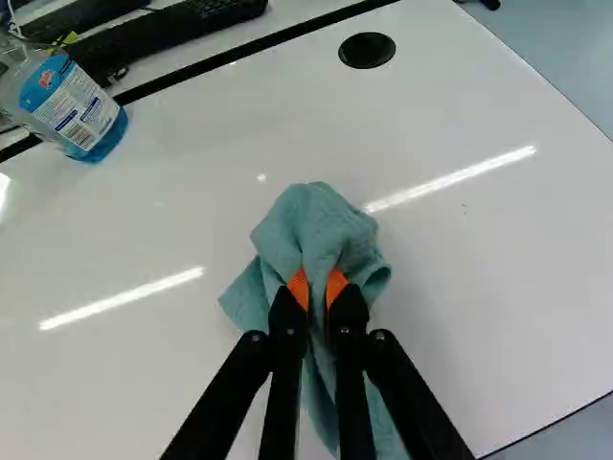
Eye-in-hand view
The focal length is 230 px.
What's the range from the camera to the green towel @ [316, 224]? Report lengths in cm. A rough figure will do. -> 16 cm.
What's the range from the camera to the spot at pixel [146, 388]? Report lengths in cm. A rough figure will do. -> 23 cm.
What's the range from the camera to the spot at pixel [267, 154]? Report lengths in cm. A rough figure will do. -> 31 cm.
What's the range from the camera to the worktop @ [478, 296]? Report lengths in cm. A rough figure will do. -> 22 cm.
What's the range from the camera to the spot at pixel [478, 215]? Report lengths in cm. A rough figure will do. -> 25 cm.
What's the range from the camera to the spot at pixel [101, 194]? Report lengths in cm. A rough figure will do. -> 33 cm.
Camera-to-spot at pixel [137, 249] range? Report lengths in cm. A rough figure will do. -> 29 cm.
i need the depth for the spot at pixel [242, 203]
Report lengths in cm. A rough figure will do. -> 29 cm.
